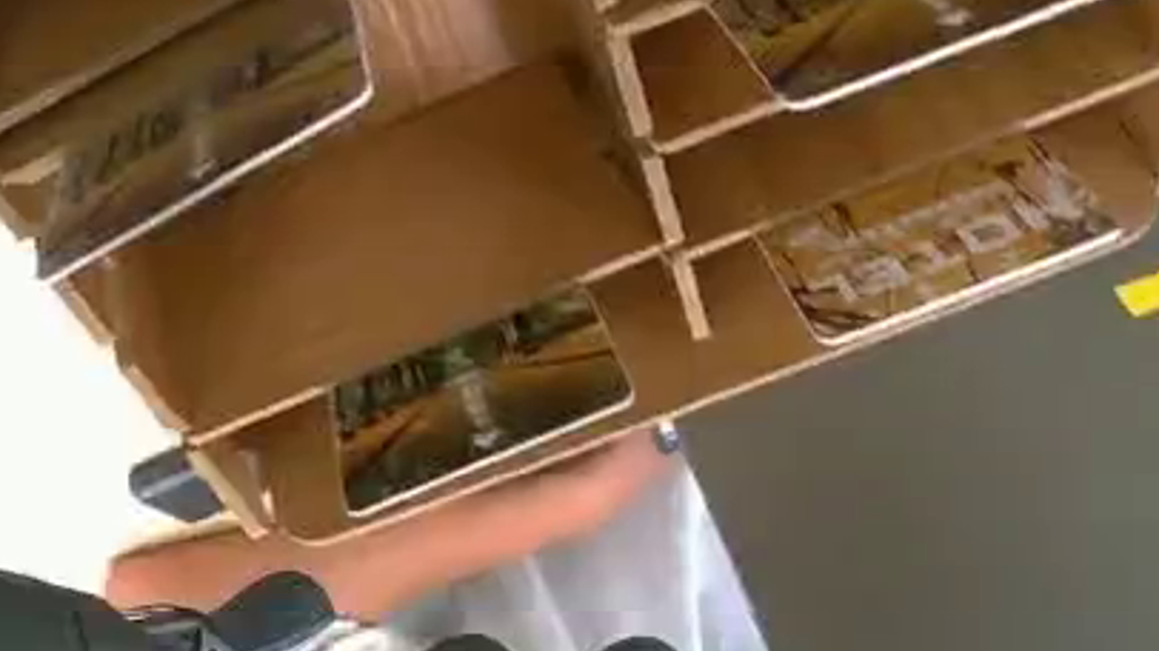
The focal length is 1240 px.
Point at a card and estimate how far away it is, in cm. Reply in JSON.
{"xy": [518, 378], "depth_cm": 21.9}
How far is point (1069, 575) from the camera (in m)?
0.330
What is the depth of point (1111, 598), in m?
0.324
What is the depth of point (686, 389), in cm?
24.4
